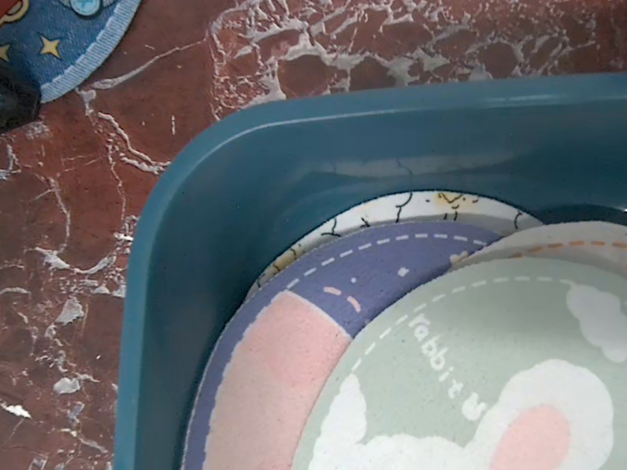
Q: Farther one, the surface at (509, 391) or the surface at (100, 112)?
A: surface at (100, 112)
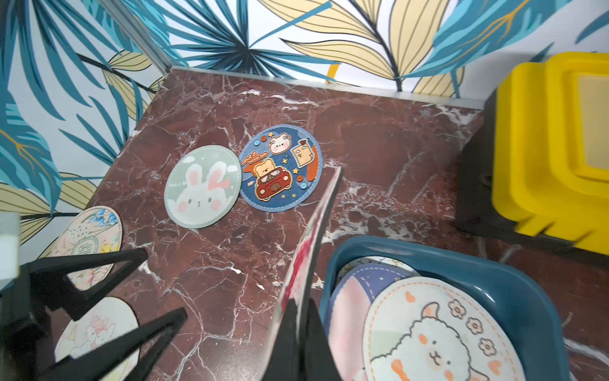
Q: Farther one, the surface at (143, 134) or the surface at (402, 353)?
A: surface at (143, 134)
